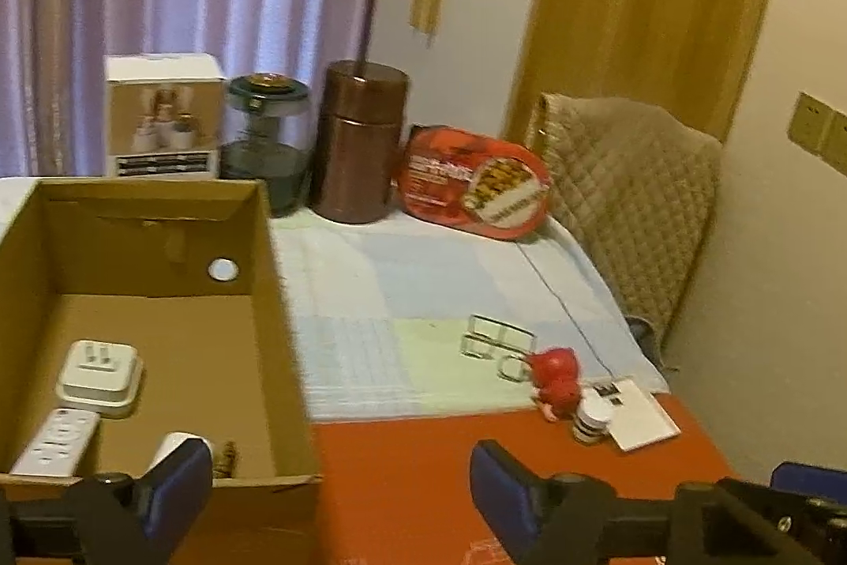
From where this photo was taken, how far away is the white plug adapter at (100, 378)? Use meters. approx. 0.435 meters
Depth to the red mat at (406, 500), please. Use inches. approx. 16.7 inches
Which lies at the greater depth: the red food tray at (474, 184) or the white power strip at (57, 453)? the red food tray
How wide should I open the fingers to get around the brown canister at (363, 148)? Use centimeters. approx. 10.5 centimeters
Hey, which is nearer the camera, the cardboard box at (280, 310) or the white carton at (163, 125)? the cardboard box
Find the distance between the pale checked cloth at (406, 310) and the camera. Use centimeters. approx. 62.4 centimeters
